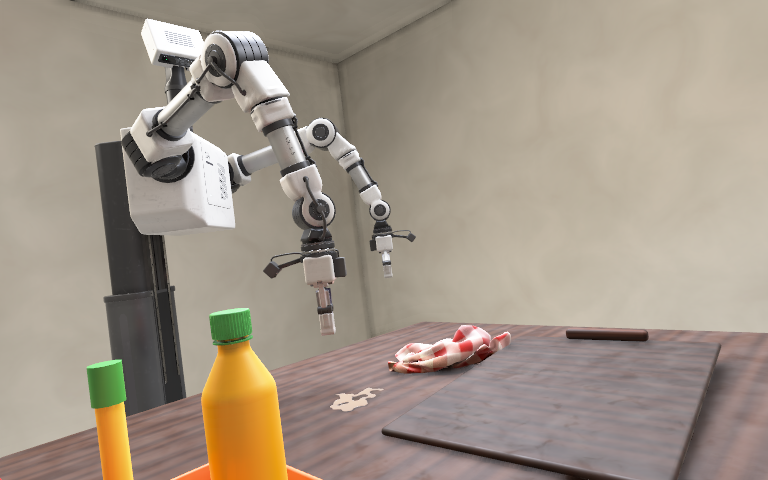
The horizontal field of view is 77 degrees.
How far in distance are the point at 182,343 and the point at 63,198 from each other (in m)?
0.98

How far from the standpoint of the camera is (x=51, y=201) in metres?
2.35

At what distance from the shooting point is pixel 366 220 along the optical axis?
369.7cm

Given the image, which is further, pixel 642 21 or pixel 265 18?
pixel 265 18

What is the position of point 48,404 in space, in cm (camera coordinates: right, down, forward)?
(-158.3, 77.6, 226.2)

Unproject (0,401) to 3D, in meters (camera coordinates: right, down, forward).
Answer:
(-1.712, 0.721, 2.139)

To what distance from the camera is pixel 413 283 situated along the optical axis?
3416 millimetres

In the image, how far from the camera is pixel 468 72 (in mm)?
2959

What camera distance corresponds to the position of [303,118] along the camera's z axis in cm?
349.6

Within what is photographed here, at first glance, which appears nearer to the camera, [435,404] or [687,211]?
[435,404]

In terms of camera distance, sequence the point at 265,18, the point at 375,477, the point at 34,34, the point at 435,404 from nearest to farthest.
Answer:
1. the point at 375,477
2. the point at 435,404
3. the point at 34,34
4. the point at 265,18

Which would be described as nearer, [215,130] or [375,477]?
[375,477]

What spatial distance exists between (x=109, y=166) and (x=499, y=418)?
3.880 ft

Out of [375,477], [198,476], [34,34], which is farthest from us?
[34,34]

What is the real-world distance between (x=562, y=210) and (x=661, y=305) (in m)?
0.67

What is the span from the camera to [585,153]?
251.0 centimetres

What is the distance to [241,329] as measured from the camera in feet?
1.10

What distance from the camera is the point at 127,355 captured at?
4.108 feet

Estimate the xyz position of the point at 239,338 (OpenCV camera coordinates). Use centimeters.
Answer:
(-10.2, 6.9, 33.7)

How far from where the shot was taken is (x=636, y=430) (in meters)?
0.50

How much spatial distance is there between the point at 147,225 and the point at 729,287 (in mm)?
2332

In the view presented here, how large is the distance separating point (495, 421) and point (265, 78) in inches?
26.43

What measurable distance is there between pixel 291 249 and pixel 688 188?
2.34 m
